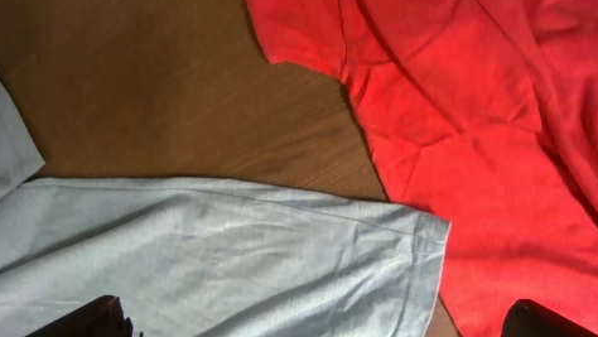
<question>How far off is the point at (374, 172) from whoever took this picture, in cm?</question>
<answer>30.6 cm.</answer>
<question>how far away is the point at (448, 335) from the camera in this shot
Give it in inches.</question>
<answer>11.9 in.</answer>
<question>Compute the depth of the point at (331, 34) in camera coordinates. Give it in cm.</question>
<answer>30.2 cm.</answer>
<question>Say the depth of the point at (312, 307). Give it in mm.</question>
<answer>310 mm.</answer>
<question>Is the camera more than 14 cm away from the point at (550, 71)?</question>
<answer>Yes.</answer>
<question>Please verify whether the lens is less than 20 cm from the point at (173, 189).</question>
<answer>No.</answer>
